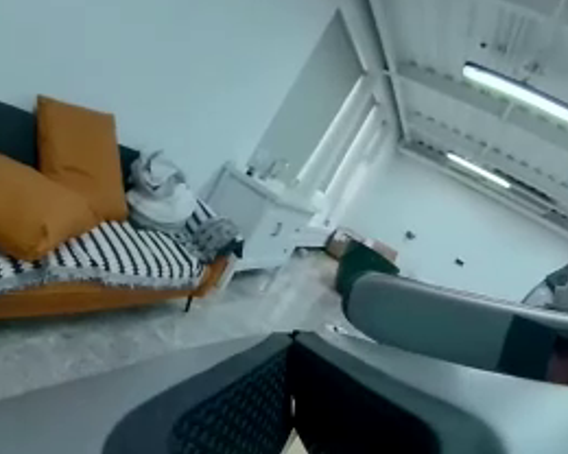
(1) Tell me how far into the scene the spot at (328, 282) sits, measured from the camera. Measure in meters.
Solution: 4.05 m
(2) Which is the closer of the two, the spot at (431, 51) or the spot at (164, 118)?
Solution: the spot at (164, 118)
(3) Compare the spot at (376, 44) with the spot at (188, 1): which one is closer to the camera?
Solution: the spot at (188, 1)
(4) Can you see whether the spot at (79, 208) or the spot at (195, 90) is farther from the camera?
Solution: the spot at (195, 90)
(5) Q: distance between the spot at (328, 282) and the spot at (79, 208) (meters)?
Solution: 3.38 m
